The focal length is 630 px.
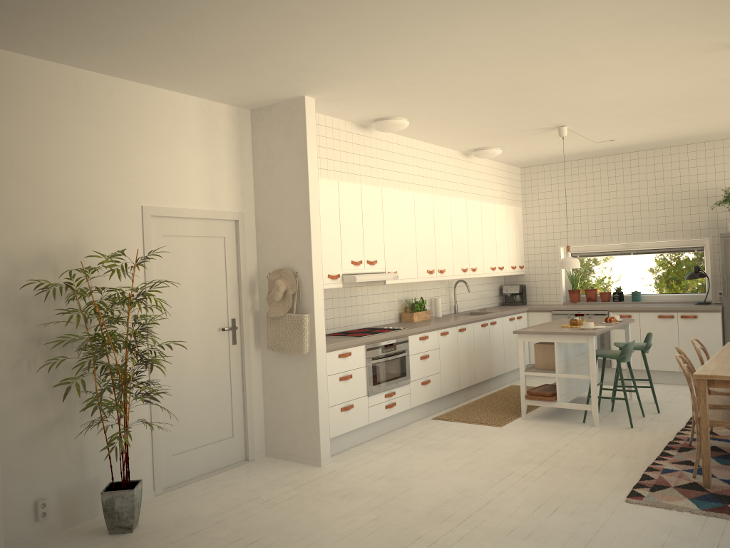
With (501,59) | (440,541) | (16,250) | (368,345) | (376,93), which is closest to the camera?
(440,541)

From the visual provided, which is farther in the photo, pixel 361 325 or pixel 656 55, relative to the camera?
pixel 361 325

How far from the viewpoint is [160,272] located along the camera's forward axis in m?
4.56

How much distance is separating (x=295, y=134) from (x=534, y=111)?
228 cm

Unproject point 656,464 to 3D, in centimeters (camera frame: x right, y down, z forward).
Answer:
(210, 140, 456)

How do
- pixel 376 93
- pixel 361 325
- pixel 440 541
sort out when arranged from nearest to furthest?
pixel 440 541
pixel 376 93
pixel 361 325

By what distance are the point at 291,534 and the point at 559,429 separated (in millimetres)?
3004

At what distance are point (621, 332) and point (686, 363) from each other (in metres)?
3.38

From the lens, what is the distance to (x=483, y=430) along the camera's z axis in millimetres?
5802

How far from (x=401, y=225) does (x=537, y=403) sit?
2208mm

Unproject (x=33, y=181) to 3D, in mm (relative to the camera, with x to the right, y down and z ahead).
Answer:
(-2008, -530, 3825)

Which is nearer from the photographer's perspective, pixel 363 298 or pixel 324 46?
pixel 324 46

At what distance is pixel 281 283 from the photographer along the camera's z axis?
501cm

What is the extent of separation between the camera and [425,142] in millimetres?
6974

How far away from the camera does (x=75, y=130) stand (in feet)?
13.3

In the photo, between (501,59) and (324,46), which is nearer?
(324,46)

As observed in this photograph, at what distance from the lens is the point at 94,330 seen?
13.5 ft

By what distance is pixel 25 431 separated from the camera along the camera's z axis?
3733 mm

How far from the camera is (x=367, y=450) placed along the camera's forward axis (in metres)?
5.32

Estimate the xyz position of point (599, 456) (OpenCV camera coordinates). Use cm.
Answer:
(181, 144, 488)

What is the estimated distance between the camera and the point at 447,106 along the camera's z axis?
18.0 feet

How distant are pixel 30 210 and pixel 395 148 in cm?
365

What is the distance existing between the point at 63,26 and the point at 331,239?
8.99 feet
